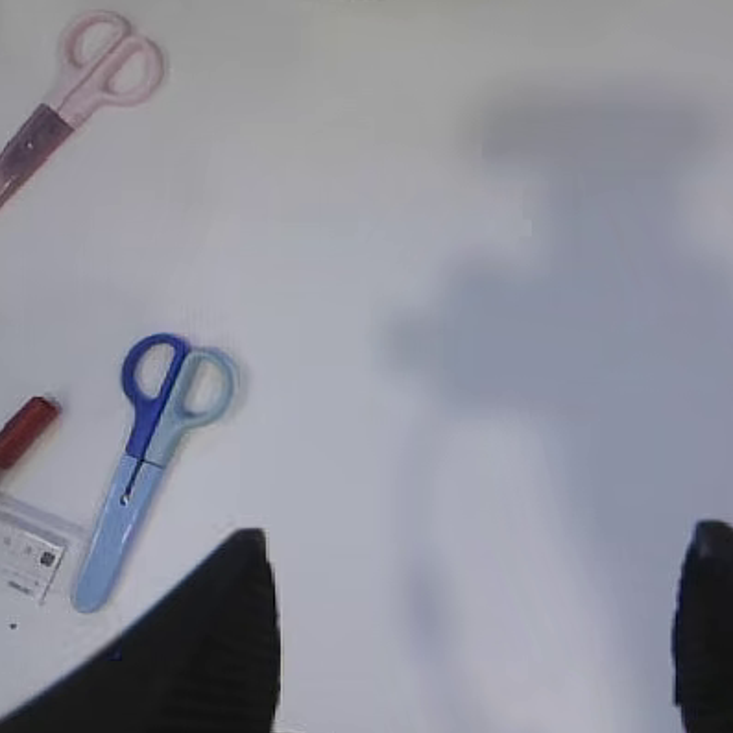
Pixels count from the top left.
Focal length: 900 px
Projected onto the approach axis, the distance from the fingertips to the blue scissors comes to 251 millimeters.
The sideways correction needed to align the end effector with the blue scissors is 129 millimeters to the left.
